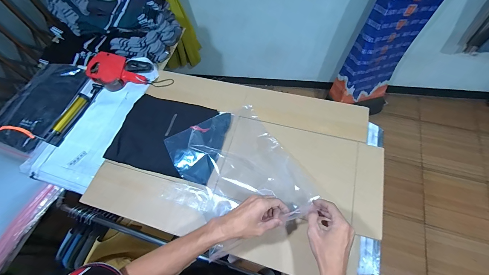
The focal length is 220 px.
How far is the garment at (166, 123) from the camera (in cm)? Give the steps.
Edge pixels: (103, 157), (218, 111)
Real size ≈ 37.9 cm
Size in the image = sqrt((218 - 103)^2 + (157 - 111)^2) = 124 px
Distance from the camera = focal length * real size / size in the image = 220 * 37.9 / 124 = 67.2 cm
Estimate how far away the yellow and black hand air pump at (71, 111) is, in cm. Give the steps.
Edge pixels: (96, 83), (49, 144)
Real size ≈ 25.9 cm
Size in the image = sqrt((96 - 49)^2 + (144 - 83)^2) = 77 px
Distance from the camera = focal length * real size / size in the image = 220 * 25.9 / 77 = 74.0 cm
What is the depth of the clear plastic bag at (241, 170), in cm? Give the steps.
Edge pixels: (224, 112), (287, 222)
Real size ≈ 34.4 cm
Size in the image = sqrt((287 - 224)^2 + (222 - 112)^2) = 127 px
Distance from the camera = focal length * real size / size in the image = 220 * 34.4 / 127 = 59.6 cm
